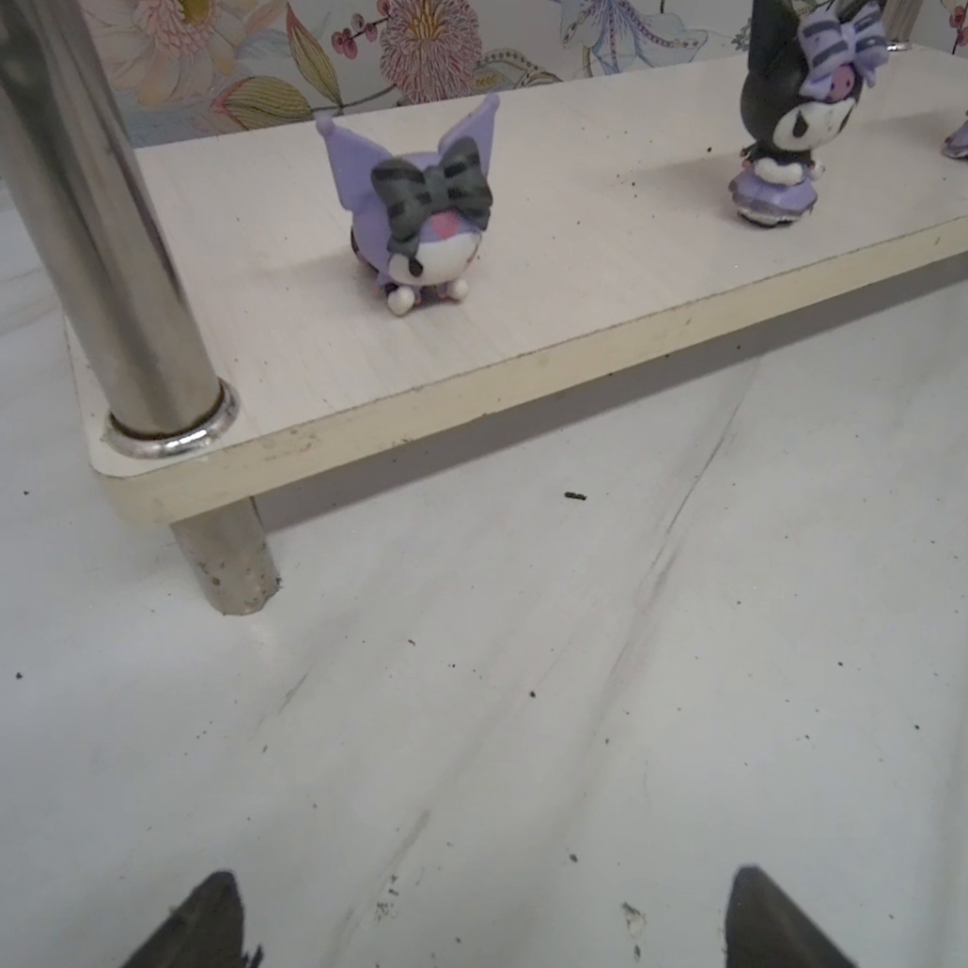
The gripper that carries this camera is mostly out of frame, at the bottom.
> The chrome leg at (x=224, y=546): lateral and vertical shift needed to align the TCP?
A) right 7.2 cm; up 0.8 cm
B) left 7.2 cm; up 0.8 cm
B
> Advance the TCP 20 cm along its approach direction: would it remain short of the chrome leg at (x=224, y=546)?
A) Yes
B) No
B
